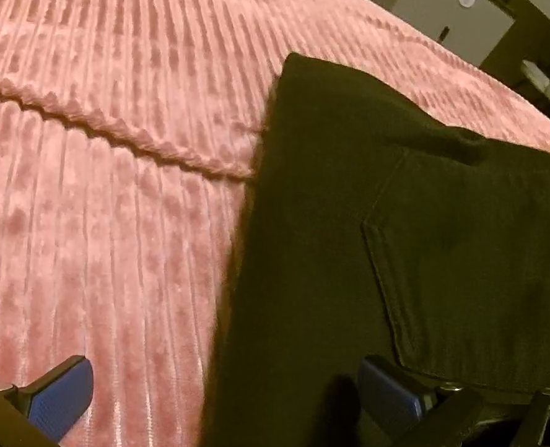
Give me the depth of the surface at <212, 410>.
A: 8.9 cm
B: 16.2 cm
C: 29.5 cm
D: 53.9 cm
B
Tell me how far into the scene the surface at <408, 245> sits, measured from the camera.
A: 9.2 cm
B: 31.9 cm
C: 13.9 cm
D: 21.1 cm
D
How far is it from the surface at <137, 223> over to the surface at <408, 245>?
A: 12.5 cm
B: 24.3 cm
A
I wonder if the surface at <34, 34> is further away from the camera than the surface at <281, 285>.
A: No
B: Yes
B
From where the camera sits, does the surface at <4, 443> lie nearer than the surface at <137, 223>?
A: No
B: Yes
B
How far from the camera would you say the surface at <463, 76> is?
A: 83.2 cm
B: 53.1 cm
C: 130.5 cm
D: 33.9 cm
B
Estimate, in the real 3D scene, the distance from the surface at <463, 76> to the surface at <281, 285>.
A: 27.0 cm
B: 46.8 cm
B
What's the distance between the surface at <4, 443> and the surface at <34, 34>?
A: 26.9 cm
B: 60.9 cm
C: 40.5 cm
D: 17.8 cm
A
